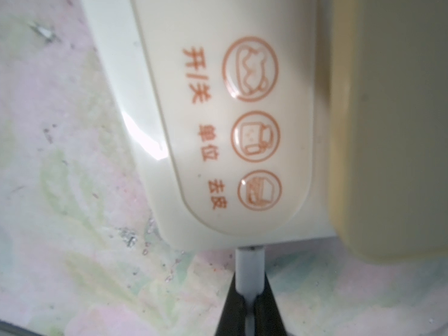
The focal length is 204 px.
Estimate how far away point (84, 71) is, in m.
0.062
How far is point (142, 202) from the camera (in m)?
0.081
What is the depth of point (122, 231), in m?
0.086
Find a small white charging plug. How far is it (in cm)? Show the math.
Location: (249, 265)
Edge pixels: (236, 290), (263, 290)
Apparent size = 263 - 236 = 27 px
True size ≈ 1.0 cm
Distance from the camera = focal length * true size / apparent size = 204 * 1.0 / 27 = 7.6 cm
